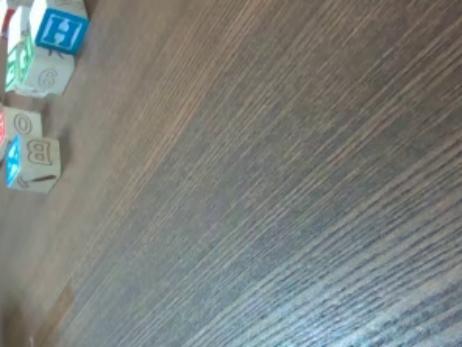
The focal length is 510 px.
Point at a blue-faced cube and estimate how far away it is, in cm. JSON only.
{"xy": [58, 14], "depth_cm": 33.1}
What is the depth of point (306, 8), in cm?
17.3
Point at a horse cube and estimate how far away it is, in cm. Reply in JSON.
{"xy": [30, 163], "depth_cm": 34.6}
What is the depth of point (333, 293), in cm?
15.3
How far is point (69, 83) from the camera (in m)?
0.36
